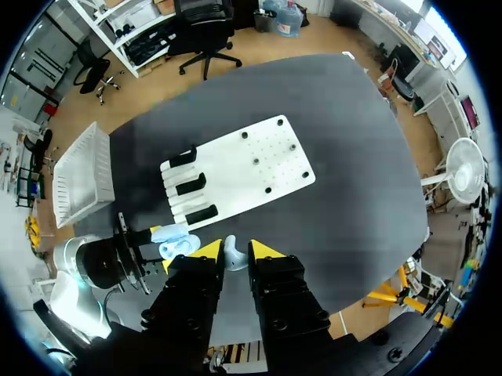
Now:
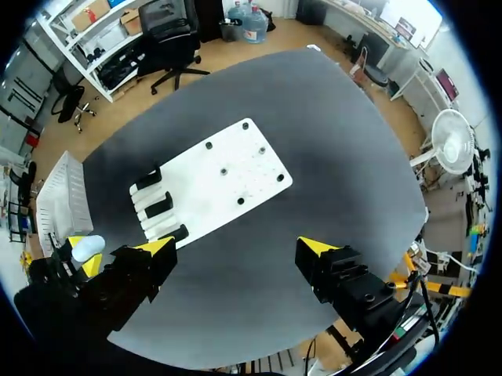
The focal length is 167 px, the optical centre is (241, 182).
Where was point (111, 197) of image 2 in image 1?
[139, 171]
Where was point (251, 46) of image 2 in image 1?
[283, 39]
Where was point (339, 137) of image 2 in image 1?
[361, 146]
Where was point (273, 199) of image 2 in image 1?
[296, 192]
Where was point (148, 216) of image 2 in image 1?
[178, 193]
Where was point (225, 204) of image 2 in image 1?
[254, 190]
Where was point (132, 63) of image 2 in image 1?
[162, 42]
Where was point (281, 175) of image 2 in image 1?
[307, 173]
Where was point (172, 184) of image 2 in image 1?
[206, 166]
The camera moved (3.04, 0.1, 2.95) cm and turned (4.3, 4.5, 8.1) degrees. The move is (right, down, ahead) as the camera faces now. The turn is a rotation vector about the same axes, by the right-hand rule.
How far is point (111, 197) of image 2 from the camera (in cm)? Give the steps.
Same point in image 1: (139, 171)
Lens distortion: too large to triangulate
Estimated depth ≈ 30.4 cm
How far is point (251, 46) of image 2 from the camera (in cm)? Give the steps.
Same point in image 1: (283, 39)
Lens distortion: too large to triangulate
Estimated depth ≈ 138.5 cm
